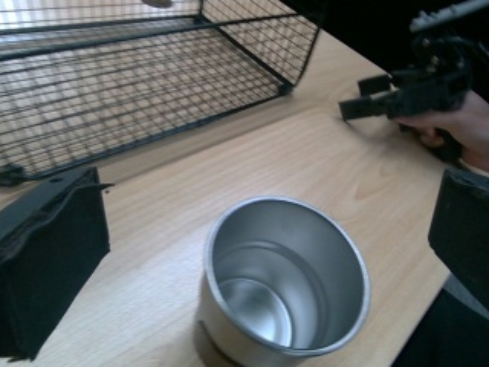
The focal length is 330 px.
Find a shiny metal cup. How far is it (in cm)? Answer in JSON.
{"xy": [284, 308], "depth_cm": 21.9}
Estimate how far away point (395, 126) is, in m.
0.421
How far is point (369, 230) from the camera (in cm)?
29.3
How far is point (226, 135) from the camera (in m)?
0.328
